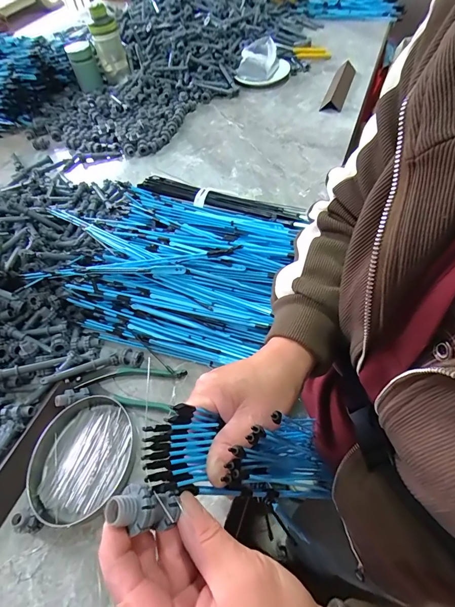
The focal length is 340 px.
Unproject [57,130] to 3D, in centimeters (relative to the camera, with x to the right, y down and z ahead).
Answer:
(-44.8, -45.6, 89.3)

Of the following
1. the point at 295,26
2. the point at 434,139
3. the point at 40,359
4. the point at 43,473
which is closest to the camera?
the point at 434,139

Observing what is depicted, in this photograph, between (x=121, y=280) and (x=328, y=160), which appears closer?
(x=121, y=280)

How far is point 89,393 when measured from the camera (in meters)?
0.446

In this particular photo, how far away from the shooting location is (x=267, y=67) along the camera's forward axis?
0.913 metres

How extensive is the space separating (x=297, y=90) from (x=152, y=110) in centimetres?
38.9

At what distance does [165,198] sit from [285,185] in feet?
0.823

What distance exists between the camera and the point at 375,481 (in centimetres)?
27.9

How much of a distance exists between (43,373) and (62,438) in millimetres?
95

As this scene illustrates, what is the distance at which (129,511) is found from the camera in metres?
0.171

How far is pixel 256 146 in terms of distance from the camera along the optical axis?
767 mm

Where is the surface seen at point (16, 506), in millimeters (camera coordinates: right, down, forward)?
(-244, 236, 392)

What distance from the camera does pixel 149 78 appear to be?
89.4 centimetres

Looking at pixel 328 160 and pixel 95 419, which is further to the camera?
pixel 328 160

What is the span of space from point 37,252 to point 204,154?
0.429m

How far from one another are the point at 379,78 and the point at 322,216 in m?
1.327

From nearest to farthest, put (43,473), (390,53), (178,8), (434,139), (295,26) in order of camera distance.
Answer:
(434,139) < (43,473) < (178,8) < (295,26) < (390,53)

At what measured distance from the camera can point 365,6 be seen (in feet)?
3.828

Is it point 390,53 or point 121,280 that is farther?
point 390,53

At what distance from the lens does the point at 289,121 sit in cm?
81.8

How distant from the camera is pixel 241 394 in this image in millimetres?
241

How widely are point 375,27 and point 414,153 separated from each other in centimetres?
132.2

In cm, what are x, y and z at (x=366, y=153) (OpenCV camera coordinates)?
(11.6, -12.5, 28.2)
